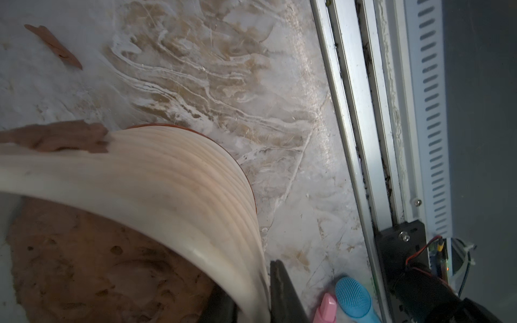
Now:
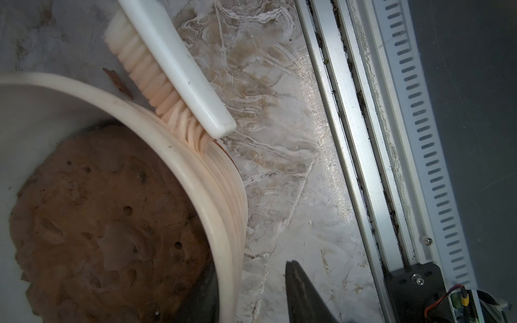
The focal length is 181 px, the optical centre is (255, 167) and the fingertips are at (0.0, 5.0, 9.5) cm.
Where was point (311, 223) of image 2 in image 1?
[308, 196]
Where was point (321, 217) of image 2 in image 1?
[318, 189]
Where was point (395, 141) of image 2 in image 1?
[399, 104]
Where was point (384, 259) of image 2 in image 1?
[375, 221]
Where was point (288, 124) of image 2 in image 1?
[283, 90]
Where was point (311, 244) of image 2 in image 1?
[308, 215]
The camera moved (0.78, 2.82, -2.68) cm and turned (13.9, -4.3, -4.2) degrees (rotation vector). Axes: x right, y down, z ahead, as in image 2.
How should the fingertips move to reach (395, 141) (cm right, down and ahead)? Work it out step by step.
Match in image 1: (399, 104)
Lens distortion: small
Without the rotation = (399, 104) rotated by (-13.9, 4.3, 4.2) degrees = (418, 159)
Shift in x = 418 - 395 = 23 px
Pixels from centre = 418 - 255 = 163 px
Depth = (focal length × move right - pixels from centre × move ahead) / shift = (181 × 0.78 - 163 × (-2.68)) / 23 = (141.18 - (-436.84)) / 23 = 578.02 / 23 = 25.1 cm
Right of the camera ≈ 19.4 cm
Down from the camera ≈ -3.4 cm
Offset = (right, down, depth) - fingertips = (19.4, -3.4, 25.1) - (0.0, 5.0, 9.5) = (19.4, -8.4, 15.6) cm
Between the fingers? no
